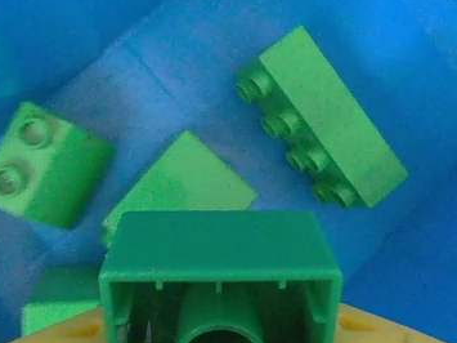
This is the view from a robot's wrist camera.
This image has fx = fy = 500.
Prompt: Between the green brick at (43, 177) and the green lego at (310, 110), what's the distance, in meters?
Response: 0.086 m

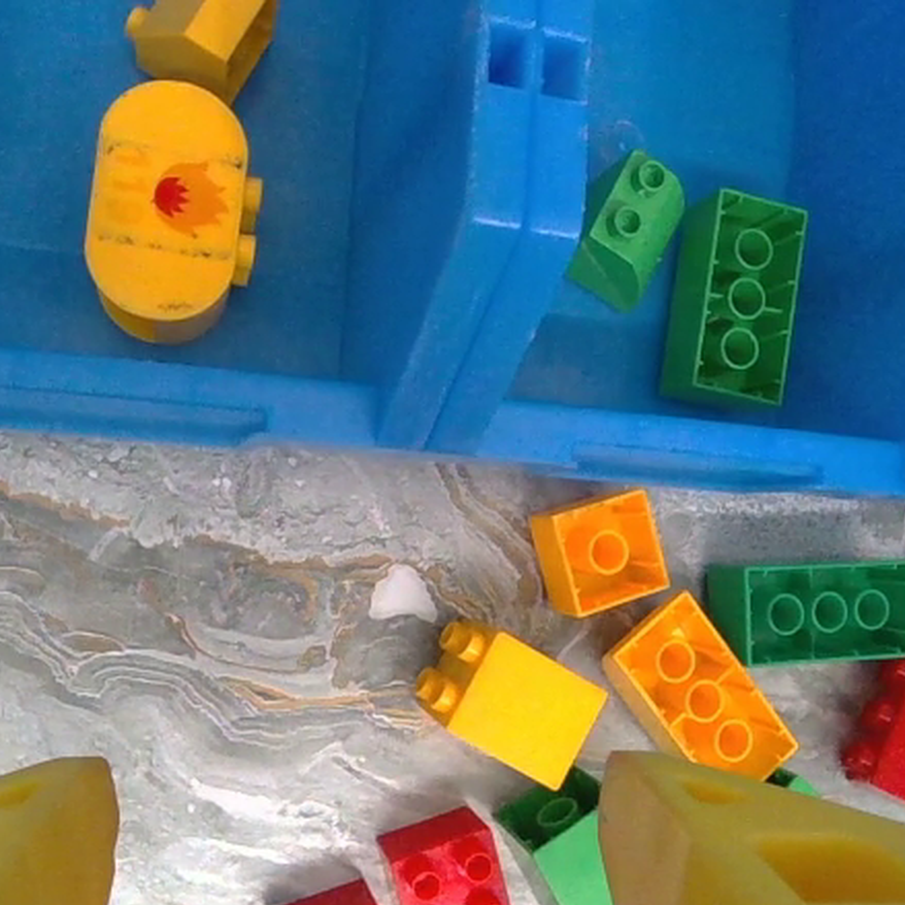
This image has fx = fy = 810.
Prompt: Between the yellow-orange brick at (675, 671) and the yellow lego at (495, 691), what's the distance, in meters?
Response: 0.065 m

